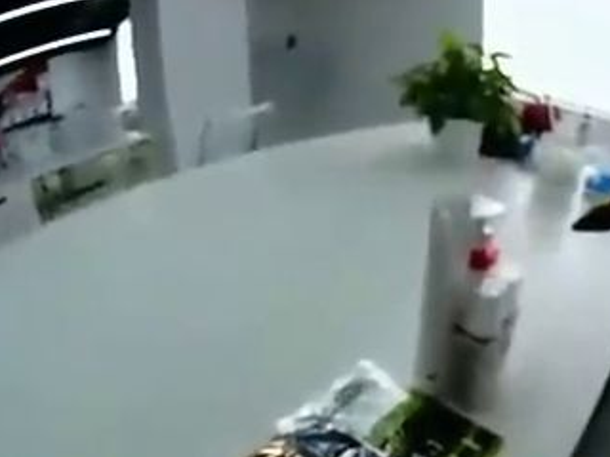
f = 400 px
Operator: how far away is the point at (191, 318) from the camera in this shot
Reply in plain English.
Robot: Maybe 0.474 m.
Operator: Next, the distance between the point at (191, 318) and the point at (86, 263). Reply in plain English.
Robot: The distance is about 0.327 m.
Operator: Find the distance between the point at (86, 263) and the camera. Reply in plain English.
Robot: Estimated at 0.664 m.
Operator: i need the depth for the point at (214, 206)
Reply in plain English.
Robot: About 0.849 m from the camera.
